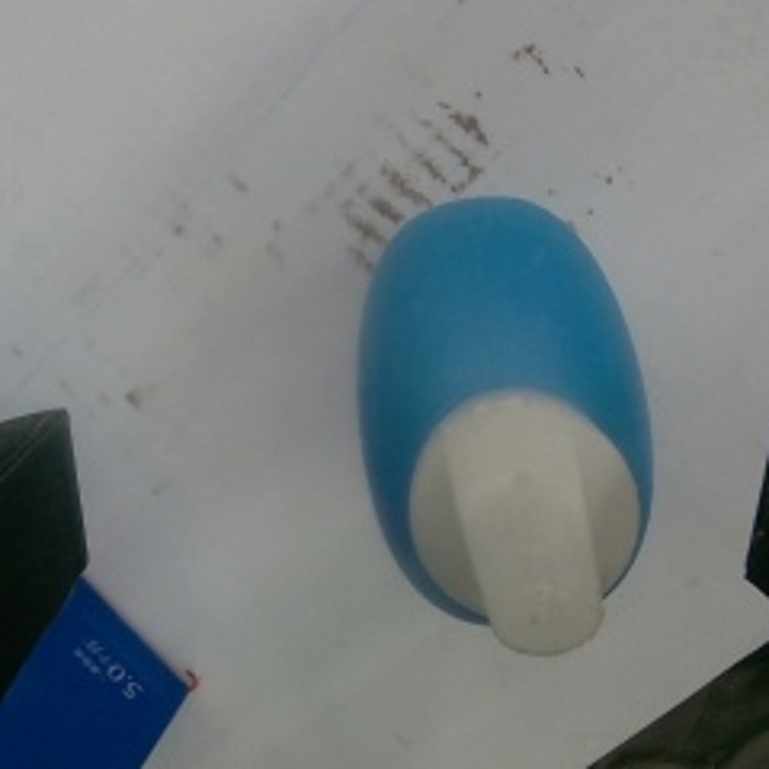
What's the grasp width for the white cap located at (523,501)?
1.2 in

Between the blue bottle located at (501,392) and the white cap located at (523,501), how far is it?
0.8 in

